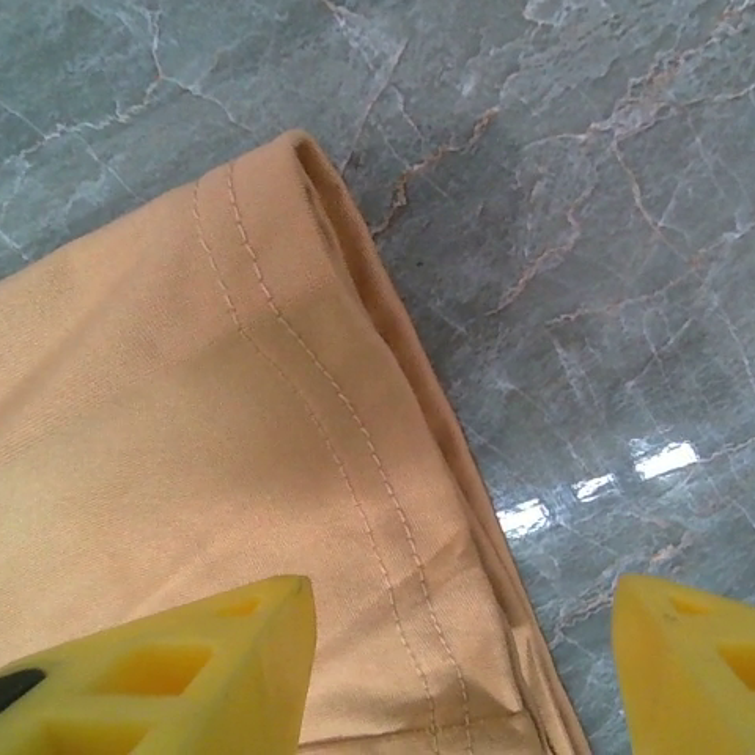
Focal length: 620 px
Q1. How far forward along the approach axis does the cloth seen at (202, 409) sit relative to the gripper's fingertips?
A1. About 2.5 cm.

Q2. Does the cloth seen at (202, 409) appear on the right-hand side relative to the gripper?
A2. No.

